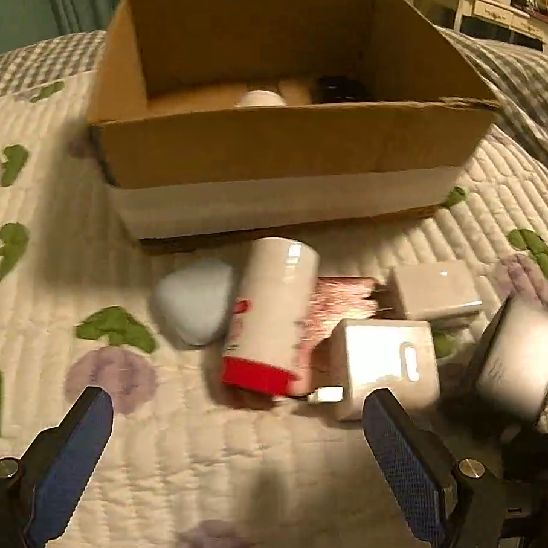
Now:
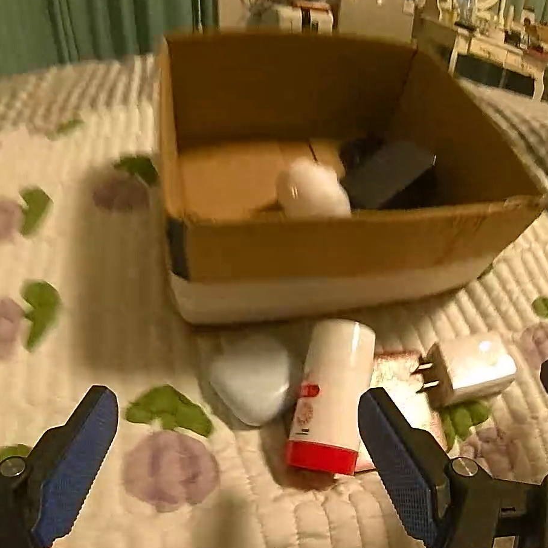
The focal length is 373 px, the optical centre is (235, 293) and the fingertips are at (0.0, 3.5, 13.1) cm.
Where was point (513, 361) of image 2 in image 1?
[482, 292]
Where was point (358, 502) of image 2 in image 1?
[294, 425]
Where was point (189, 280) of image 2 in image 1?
[119, 186]
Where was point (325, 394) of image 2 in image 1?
[257, 310]
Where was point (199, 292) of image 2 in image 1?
[132, 201]
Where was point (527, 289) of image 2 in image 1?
[502, 220]
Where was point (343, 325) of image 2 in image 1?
[282, 243]
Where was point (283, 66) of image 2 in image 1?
[246, 9]
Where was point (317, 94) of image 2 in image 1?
[281, 35]
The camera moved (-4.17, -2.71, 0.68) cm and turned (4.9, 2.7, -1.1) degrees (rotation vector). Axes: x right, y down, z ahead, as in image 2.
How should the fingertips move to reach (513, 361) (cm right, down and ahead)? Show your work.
Match in image 1: (482, 292)
Lens distortion: too large to triangulate
Depth ≈ 20.2 cm
Right of the camera ≈ 19.3 cm
Down from the camera ≈ 4.7 cm
Offset = (right, down, depth) - fingertips = (19.3, 4.7, 20.2) - (0.0, 3.5, 13.1) = (19.3, 1.2, 7.1) cm
Between the fingers? no
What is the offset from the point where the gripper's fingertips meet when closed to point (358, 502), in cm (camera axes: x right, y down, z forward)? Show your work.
Match in image 1: (294, 425)
Lens distortion: too large to triangulate
Depth ≈ 15.8 cm
Right of the camera ≈ 6.2 cm
Down from the camera ≈ 10.5 cm
Offset = (right, down, depth) - fingertips = (6.2, 10.5, 15.8) - (0.0, 3.5, 13.1) = (6.2, 7.0, 2.7) cm
Between the fingers? no
